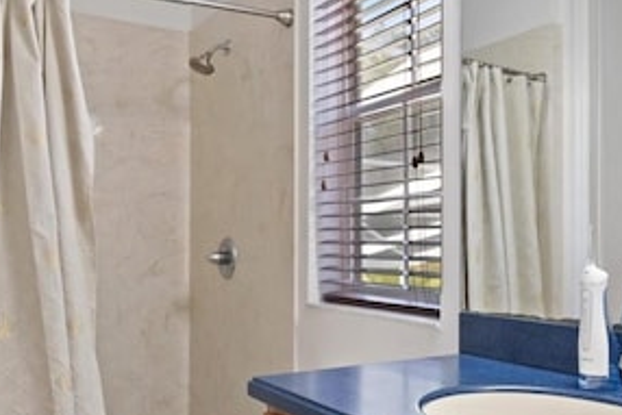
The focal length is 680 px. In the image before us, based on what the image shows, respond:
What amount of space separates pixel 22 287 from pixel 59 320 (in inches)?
5.5

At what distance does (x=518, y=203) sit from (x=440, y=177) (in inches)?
9.8

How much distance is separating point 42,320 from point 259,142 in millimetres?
957

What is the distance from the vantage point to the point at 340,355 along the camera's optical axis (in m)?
1.92

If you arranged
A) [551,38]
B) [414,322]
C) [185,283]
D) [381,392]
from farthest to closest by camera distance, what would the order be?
[185,283]
[414,322]
[551,38]
[381,392]

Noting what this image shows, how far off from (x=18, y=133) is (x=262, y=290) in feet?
3.02

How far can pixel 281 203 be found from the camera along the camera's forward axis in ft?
7.32

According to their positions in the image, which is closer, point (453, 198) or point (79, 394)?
point (453, 198)

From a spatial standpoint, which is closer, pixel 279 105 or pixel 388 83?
pixel 388 83

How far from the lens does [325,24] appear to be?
2069mm

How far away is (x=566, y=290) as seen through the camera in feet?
4.25

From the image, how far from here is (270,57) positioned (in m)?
2.32

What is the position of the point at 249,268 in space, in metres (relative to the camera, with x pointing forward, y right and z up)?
(2.44, -0.22, -0.23)

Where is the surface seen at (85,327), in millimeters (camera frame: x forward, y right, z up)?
(1884, -628, -338)

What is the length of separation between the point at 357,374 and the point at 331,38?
1144 mm

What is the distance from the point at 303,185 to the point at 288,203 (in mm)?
98

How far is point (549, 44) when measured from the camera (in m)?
1.35

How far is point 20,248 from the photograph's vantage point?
184 centimetres

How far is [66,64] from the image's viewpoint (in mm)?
1967

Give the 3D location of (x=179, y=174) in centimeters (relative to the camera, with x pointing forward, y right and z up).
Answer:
(300, -58, 14)

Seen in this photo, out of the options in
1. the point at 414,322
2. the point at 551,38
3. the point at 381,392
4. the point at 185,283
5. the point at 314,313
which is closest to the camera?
the point at 381,392

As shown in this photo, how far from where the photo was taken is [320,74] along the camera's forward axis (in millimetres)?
2081

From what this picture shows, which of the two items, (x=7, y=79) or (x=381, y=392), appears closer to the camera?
(x=381, y=392)
